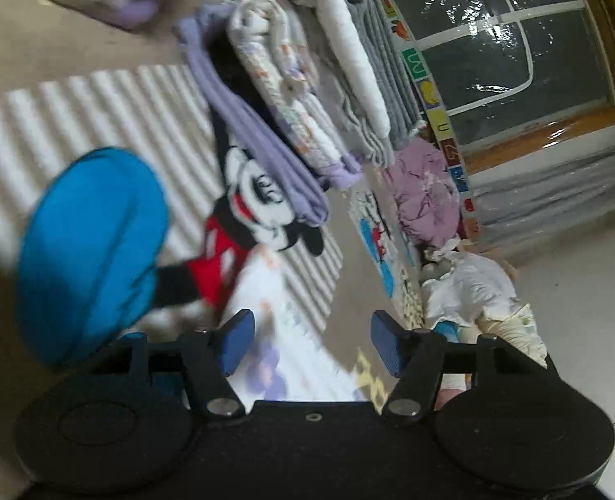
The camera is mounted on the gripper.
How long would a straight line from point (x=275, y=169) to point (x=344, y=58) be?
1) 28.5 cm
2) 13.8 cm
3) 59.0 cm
2
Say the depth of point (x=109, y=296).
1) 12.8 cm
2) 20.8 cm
1
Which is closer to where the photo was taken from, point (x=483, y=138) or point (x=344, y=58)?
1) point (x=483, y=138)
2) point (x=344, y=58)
2
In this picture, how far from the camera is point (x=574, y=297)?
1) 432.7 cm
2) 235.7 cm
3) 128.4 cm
3
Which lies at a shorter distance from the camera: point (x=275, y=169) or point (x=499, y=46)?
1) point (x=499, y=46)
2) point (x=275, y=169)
2
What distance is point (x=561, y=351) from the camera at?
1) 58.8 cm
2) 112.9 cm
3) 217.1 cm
2
